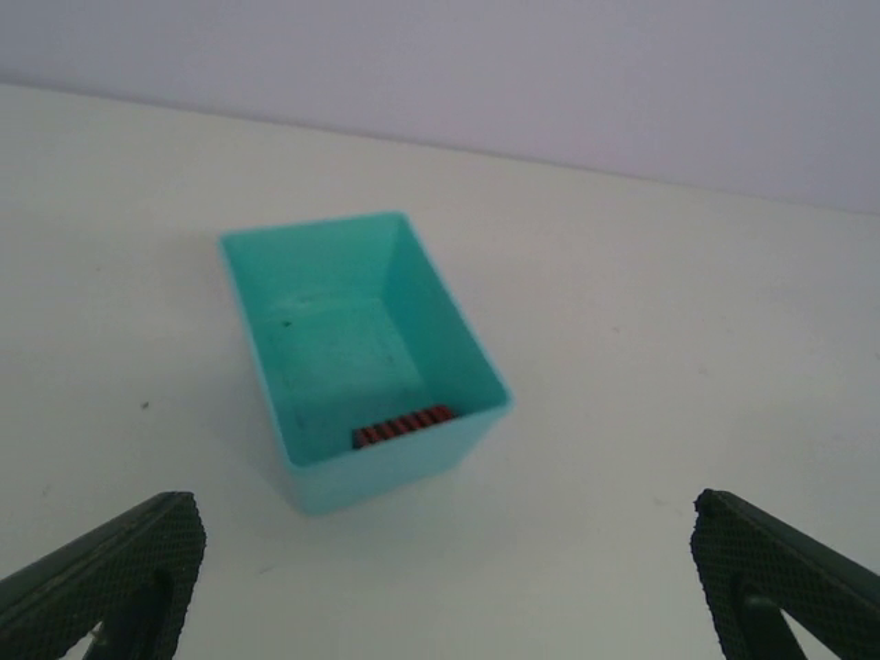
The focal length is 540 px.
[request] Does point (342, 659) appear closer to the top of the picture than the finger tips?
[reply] no
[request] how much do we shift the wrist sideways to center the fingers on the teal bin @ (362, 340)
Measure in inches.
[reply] left 1.9 inches
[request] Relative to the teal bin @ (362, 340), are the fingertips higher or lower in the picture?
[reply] lower
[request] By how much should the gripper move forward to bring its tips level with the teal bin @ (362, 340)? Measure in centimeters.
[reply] 23.5 centimeters
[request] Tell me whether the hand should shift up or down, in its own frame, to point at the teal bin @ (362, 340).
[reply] down
